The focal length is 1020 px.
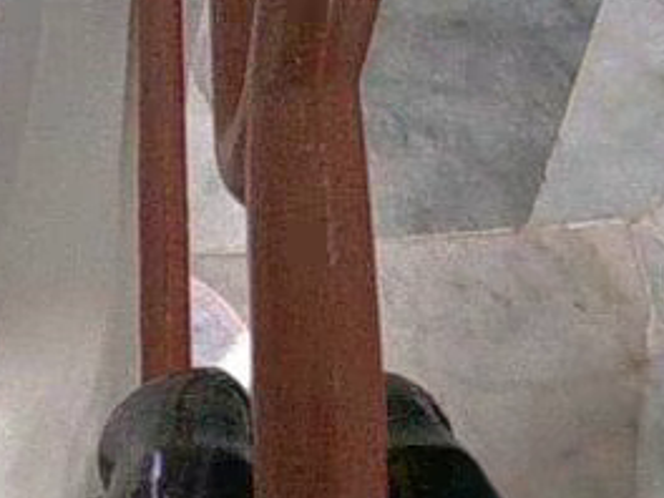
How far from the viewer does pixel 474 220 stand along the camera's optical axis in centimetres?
87.5

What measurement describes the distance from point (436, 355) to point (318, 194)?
29.69 inches

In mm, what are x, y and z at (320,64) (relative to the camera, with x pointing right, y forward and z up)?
(-1, 73, 13)

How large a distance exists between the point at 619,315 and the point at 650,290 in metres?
0.041

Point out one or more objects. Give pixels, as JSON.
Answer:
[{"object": "reddish-brown plastic hanger", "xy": [315, 408]}]

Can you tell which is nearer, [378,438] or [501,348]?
[378,438]

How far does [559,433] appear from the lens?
32.65 inches

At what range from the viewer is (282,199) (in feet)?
0.227

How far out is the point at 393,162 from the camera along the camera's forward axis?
2.852 feet

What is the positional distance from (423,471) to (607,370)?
83.1 cm

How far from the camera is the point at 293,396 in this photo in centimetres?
6.4

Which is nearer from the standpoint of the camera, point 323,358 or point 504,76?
point 323,358

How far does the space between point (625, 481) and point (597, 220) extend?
0.740ft

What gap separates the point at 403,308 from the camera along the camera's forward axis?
2.686ft

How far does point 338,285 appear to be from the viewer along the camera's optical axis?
67 mm

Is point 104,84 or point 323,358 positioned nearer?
point 323,358

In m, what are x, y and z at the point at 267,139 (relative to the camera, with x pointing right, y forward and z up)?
(-0.005, 0.071, 0.007)

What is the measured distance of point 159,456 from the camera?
0.067 m
